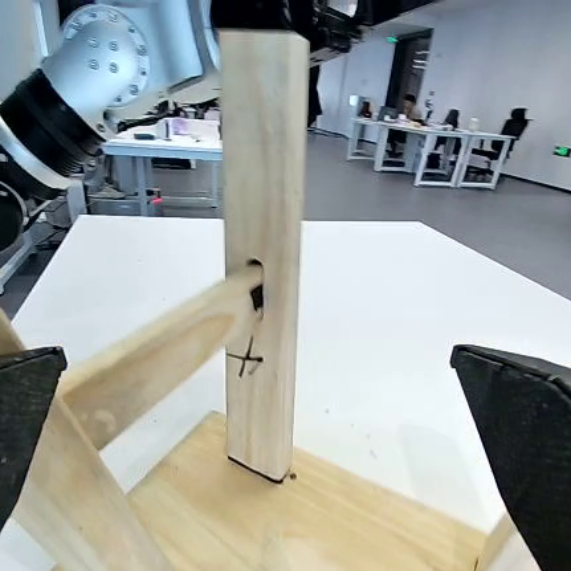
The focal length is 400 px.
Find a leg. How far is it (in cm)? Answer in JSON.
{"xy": [264, 73], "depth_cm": 16.3}
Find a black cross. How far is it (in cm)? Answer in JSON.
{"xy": [247, 358], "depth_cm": 22.4}
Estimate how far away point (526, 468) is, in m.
0.07
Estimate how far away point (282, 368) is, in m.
0.22
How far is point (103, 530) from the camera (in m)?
0.13
